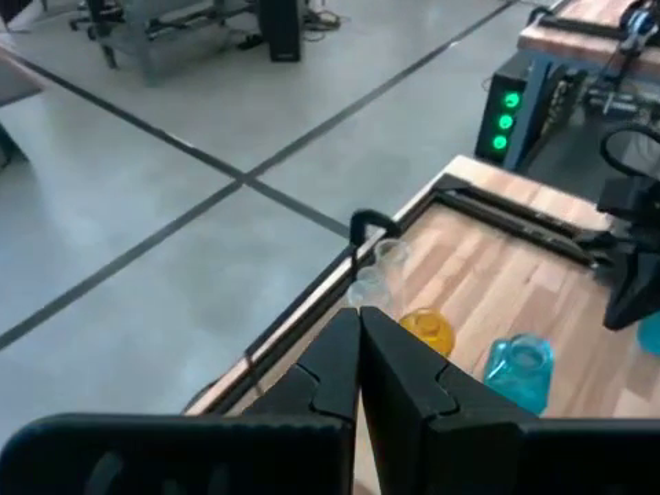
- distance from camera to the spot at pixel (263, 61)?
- It's 3.61 m away.
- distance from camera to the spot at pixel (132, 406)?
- It's 1.51 m away.
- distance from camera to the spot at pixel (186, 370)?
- It's 1.61 m away.
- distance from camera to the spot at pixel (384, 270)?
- It's 0.66 m away.
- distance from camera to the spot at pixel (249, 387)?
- It's 0.63 m away.
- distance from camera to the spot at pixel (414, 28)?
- It's 4.15 m away.
